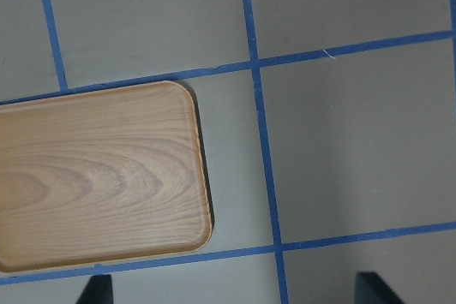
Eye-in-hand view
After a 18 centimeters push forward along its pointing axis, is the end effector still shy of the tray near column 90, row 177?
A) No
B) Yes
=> B)
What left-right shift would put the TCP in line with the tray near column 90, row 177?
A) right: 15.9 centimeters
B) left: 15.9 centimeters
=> B)
